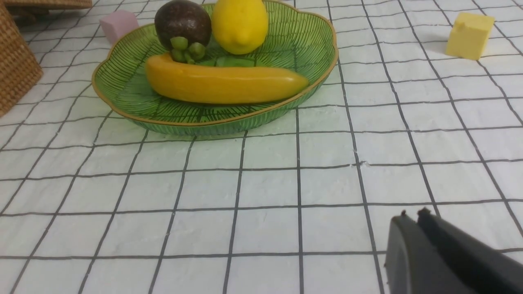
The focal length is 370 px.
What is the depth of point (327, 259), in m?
0.240
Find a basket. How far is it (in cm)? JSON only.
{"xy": [21, 70], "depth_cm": 42.7}
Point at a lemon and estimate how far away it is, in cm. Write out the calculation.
Pixel: (240, 17)
Endpoints: (211, 27), (268, 27)
Span in pixels = 268 − 211 = 57 px
Real span ≈ 6.4 cm
Depth = focal length × real span / span in pixels = 370 × 6.4 / 57 = 41.5 cm
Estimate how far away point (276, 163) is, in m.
0.307
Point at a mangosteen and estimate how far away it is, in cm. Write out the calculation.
Pixel: (182, 18)
Endpoints: (156, 31), (211, 31)
Span in pixels = 211 − 156 = 55 px
Real span ≈ 6.2 cm
Depth = focal length × real span / span in pixels = 370 × 6.2 / 55 = 41.7 cm
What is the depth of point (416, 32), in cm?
43.9
